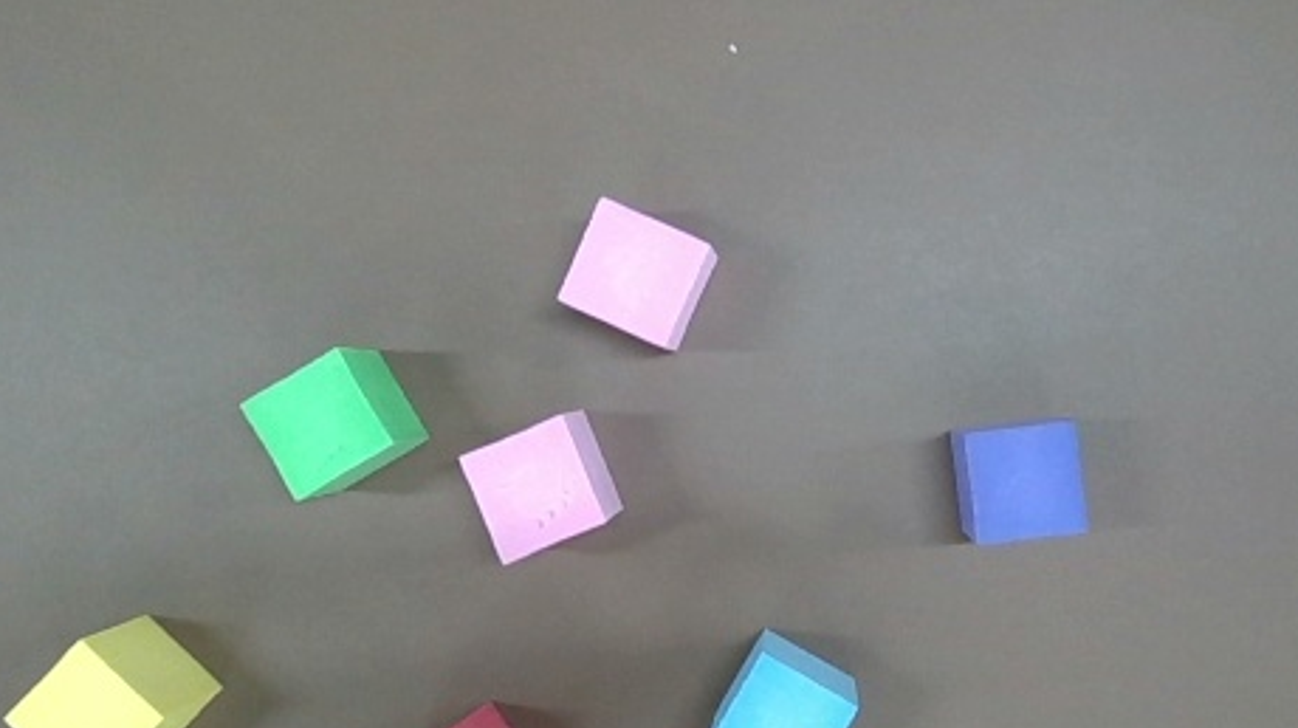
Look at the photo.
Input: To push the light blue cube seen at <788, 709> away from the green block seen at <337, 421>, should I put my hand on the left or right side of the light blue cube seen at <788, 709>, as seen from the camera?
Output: Left.
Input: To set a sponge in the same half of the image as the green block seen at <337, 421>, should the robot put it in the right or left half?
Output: Left.
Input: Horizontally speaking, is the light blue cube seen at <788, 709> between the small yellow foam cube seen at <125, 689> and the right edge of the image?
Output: Yes.
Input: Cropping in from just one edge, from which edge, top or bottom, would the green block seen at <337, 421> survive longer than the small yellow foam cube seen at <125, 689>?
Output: Bottom.
